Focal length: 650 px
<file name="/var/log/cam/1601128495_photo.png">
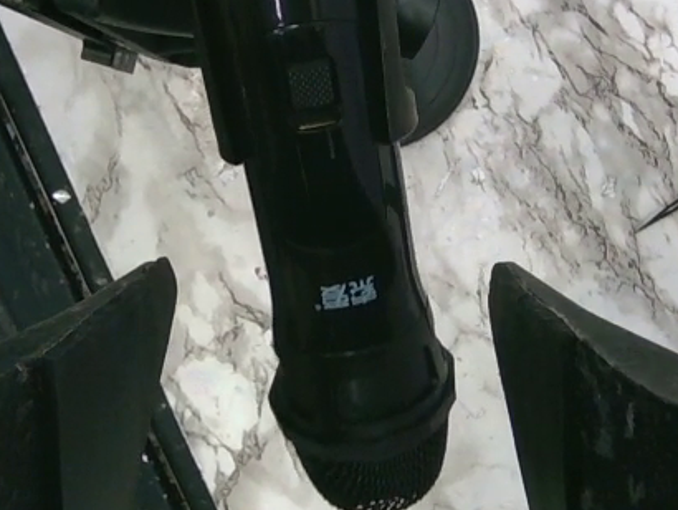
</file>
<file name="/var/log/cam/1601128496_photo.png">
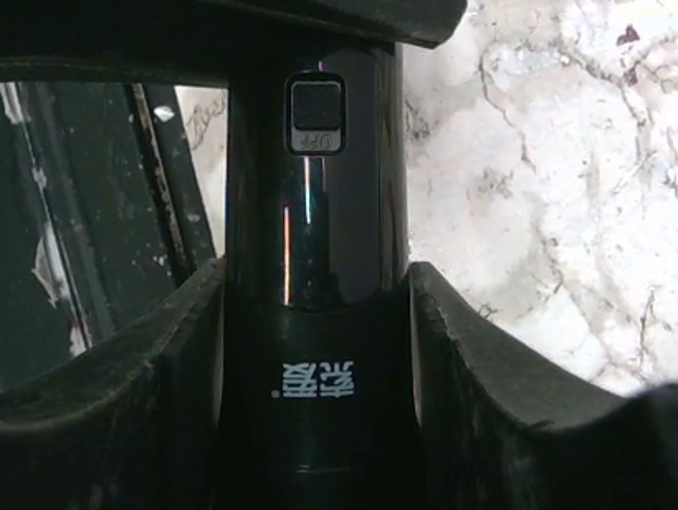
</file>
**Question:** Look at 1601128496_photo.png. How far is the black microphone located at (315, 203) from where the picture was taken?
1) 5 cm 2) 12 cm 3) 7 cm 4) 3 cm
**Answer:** 2

